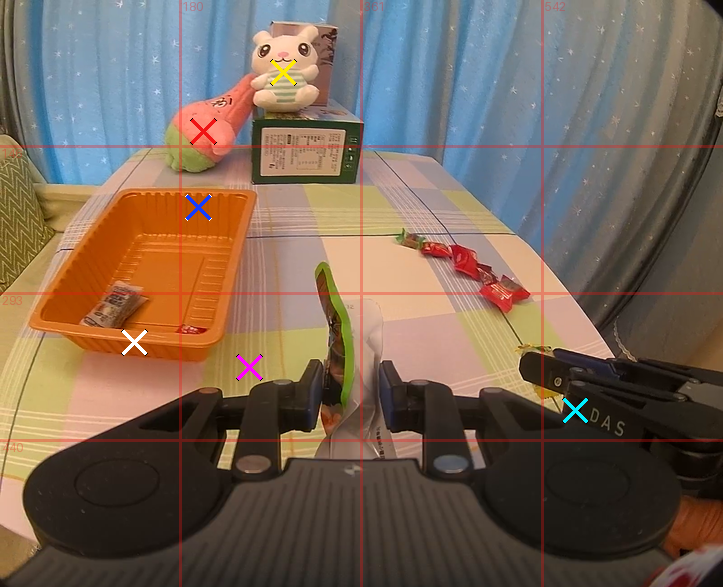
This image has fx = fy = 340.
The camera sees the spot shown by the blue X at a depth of 43.8 cm.
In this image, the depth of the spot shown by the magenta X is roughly 31.6 cm.
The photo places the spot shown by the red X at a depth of 55.5 cm.
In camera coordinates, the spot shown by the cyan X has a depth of 12.6 cm.
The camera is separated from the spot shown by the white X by 23.5 cm.
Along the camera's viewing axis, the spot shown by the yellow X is 51.4 cm out.
